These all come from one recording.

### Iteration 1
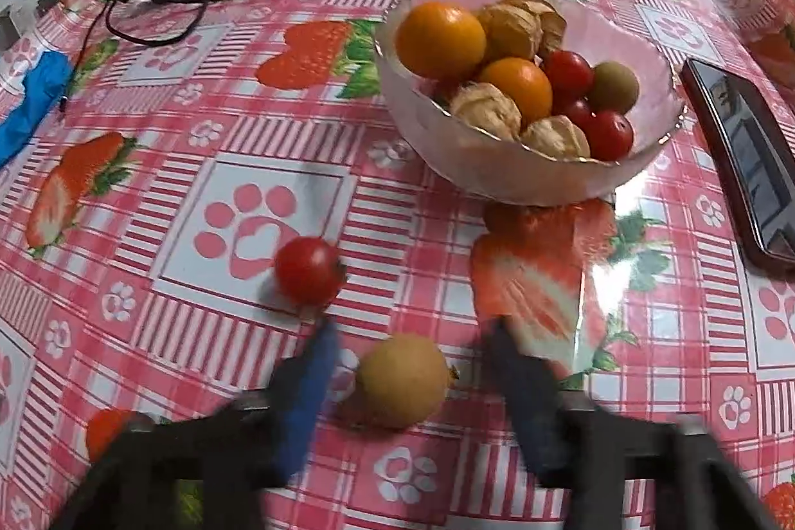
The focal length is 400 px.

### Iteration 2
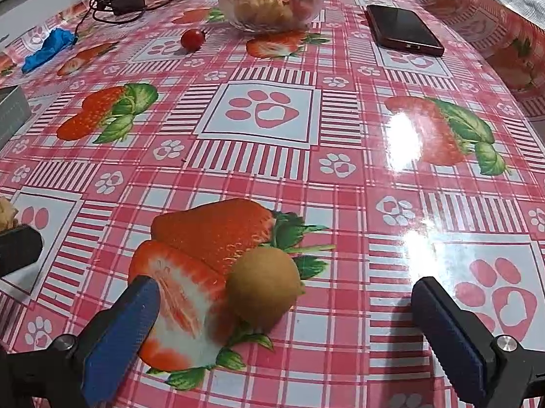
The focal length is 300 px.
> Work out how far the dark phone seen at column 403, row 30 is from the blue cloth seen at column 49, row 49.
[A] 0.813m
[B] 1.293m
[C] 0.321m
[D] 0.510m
[D]
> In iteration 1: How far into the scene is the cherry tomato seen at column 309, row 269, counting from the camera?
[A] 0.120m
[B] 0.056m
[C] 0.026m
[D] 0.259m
[A]
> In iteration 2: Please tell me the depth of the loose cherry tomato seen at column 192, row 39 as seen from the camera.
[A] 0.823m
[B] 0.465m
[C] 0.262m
[C]
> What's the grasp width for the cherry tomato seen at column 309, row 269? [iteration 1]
0.024m.
